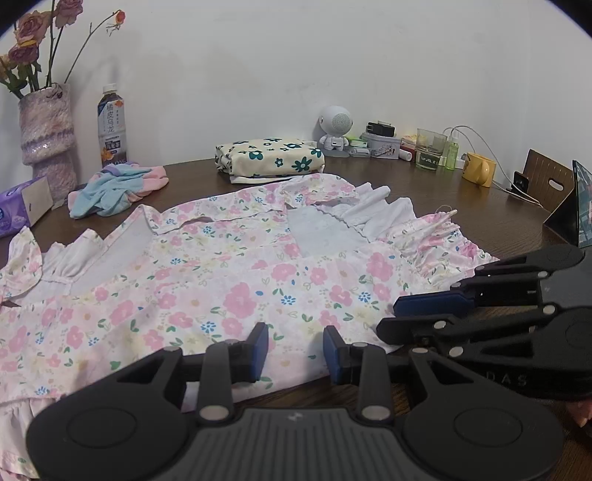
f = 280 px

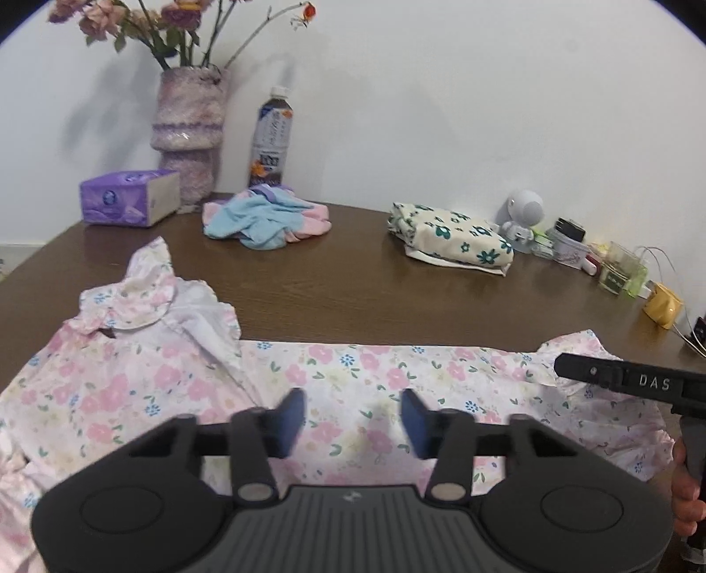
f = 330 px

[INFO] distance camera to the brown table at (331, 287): 32.7 centimeters
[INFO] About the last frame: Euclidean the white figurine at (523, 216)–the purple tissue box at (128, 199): 70.5 centimeters
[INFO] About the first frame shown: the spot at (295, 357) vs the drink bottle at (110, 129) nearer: the spot at (295, 357)
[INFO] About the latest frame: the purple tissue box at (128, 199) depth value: 33.9 centimeters
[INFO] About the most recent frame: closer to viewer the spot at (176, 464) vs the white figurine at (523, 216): the spot at (176, 464)
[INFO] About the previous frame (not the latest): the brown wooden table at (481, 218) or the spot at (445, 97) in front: the brown wooden table at (481, 218)
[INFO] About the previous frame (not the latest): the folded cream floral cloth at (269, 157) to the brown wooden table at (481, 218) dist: 37.4 centimeters
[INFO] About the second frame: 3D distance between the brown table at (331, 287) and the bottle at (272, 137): 33.2 centimeters
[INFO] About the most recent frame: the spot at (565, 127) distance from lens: 53.3 centimeters
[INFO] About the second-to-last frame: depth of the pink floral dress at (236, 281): 20.6 centimeters
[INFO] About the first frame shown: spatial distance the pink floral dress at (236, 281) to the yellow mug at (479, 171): 71.4 centimeters
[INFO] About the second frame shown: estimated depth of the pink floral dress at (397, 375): 22.3 centimeters
